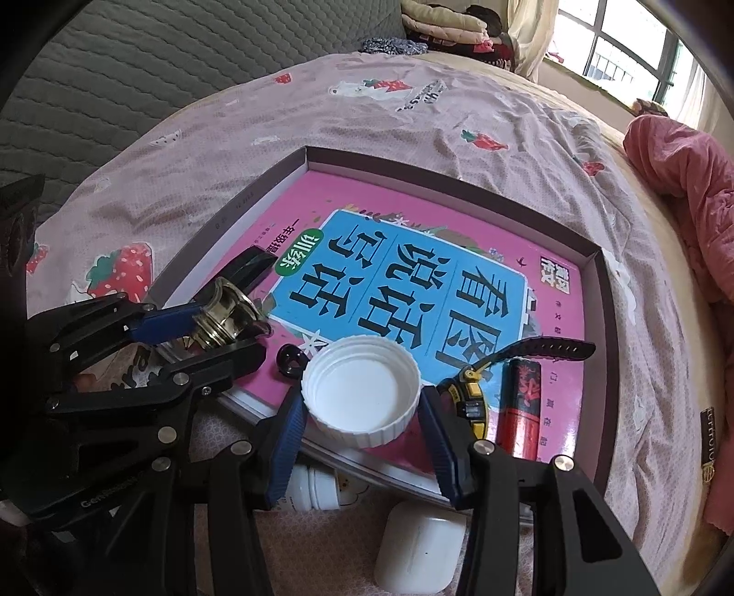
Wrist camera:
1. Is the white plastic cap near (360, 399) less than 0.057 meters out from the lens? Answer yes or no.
no
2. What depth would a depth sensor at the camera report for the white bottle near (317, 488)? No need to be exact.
0.12 meters
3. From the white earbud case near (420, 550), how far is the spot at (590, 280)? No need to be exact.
0.24 meters
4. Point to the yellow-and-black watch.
(473, 399)
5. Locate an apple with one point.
I can't answer that: there isn't an apple in the photo.
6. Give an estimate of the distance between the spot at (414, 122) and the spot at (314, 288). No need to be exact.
0.32 meters
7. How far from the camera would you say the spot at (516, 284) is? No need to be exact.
0.19 meters
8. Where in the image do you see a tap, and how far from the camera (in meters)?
I can't spot any tap.
